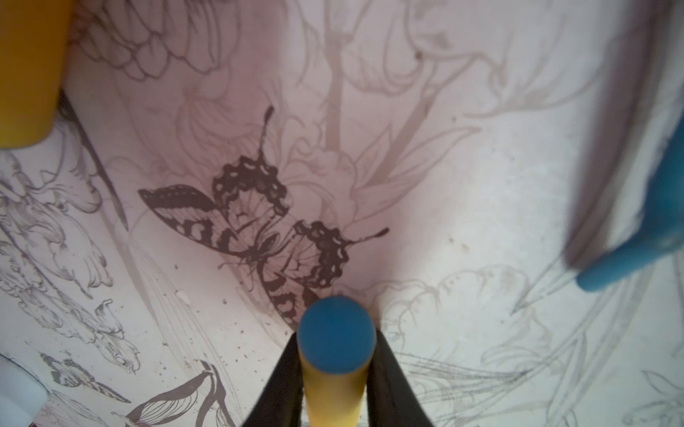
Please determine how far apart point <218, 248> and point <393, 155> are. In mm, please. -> 74 millimetres
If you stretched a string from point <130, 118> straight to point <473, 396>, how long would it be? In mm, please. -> 159 millimetres
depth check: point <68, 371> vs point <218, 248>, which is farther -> point <68, 371>
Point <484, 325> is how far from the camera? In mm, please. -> 81 millimetres
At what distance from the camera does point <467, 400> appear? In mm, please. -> 102 millimetres
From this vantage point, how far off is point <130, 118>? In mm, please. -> 76 millimetres
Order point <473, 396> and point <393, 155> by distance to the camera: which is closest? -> point <393, 155>
